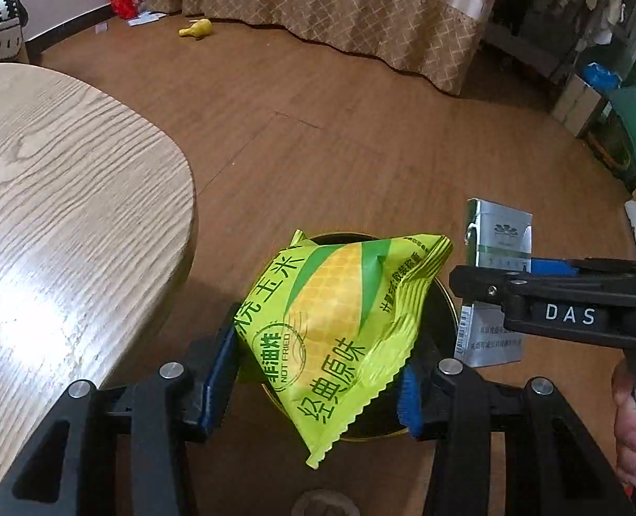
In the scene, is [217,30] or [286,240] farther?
[217,30]

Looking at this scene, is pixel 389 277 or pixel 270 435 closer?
pixel 389 277

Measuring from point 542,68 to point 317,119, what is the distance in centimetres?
254.9

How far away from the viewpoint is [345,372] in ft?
0.28

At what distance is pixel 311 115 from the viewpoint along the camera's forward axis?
0.98 metres

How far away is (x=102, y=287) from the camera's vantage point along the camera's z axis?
110 mm

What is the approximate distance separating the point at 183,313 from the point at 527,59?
3138mm

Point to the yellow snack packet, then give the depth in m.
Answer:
(332, 323), 0.090 m

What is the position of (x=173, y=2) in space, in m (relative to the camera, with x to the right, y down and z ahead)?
(-0.869, -1.510, 1.326)

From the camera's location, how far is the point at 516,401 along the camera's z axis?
0.07m

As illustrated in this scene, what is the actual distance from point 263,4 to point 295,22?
21.2 cm

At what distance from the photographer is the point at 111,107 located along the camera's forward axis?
6.74 inches

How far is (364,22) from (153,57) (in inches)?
38.98

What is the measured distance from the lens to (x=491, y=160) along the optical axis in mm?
1078

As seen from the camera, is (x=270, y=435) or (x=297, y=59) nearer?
(x=270, y=435)

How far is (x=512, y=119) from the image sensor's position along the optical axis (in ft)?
4.64

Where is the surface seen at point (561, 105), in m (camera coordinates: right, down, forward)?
(1.802, -1.050, 1.647)

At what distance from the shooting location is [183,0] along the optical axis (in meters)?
1.32
